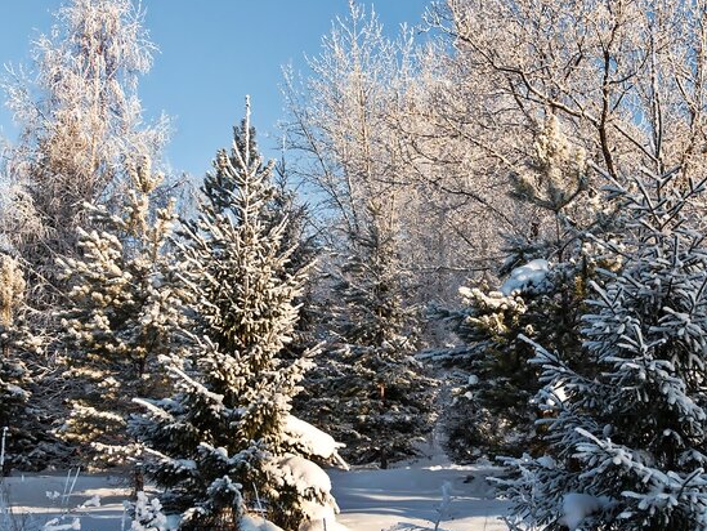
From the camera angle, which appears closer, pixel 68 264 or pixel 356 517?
pixel 356 517

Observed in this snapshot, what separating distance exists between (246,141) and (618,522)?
8.19 m

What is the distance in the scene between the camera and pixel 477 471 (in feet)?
42.5

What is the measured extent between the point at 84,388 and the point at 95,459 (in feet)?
6.12

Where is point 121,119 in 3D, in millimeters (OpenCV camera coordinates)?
(-6573, -4226, 24942)

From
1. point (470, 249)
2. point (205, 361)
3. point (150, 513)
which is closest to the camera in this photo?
point (150, 513)

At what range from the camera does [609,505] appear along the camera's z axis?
4193mm

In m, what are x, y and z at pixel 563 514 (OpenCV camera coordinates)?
(1.09, 1.29, 4.18)

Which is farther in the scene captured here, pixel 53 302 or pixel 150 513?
pixel 53 302

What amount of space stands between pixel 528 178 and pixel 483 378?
292 centimetres

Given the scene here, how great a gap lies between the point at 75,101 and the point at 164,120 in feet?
8.00

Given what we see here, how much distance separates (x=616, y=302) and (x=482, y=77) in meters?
15.4

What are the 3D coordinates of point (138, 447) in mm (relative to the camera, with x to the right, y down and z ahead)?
(-2976, 2566, 12209)

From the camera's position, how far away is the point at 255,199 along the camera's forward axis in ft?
36.2

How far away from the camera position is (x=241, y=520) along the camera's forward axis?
9.52 m

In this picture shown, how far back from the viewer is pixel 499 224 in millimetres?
25005

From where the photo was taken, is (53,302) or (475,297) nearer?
(475,297)

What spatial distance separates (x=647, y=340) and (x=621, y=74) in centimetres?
1474

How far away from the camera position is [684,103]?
1857 centimetres

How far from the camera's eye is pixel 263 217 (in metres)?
13.0

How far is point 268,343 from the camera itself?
1030 centimetres

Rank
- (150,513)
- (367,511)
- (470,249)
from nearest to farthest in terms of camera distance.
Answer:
1. (150,513)
2. (367,511)
3. (470,249)

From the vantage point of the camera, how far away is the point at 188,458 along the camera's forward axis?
32.4 feet
